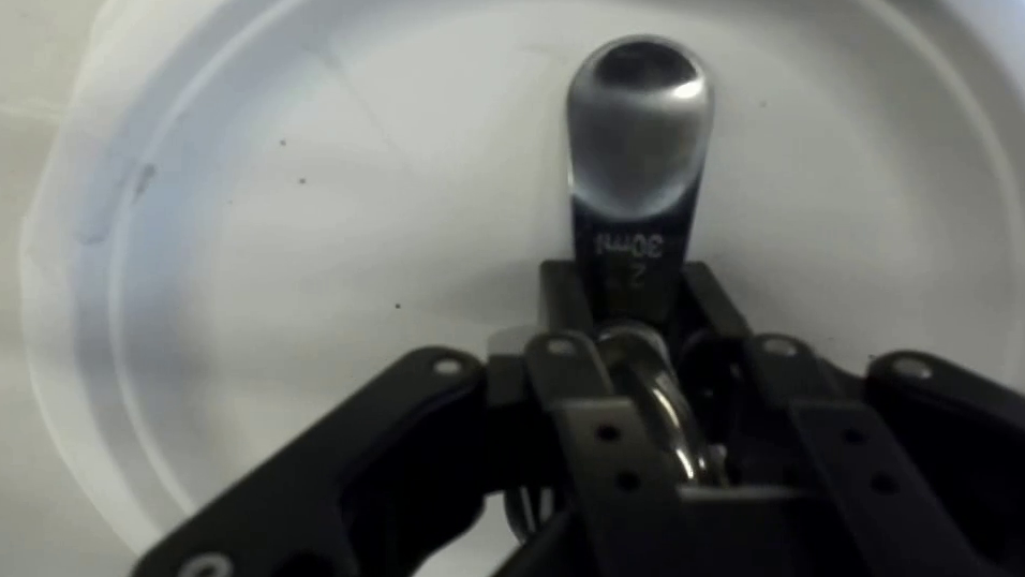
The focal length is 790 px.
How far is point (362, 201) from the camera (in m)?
0.17
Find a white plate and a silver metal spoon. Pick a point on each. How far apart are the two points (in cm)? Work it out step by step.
White plate: pixel (303, 176), depth ≈ 16.4 cm
Silver metal spoon: pixel (641, 109), depth ≈ 15.1 cm
Gap in the image plane ≈ 6.9 cm
Depth gap = 16.4 - 15.1 = 1.3 cm
Total distance = sqrt(gap in the image plane^2 + depth gap^2) = sqrt(6.9^2 + 1.3^2) = 7.0 cm
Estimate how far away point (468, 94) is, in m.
0.15
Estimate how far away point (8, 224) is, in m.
0.17
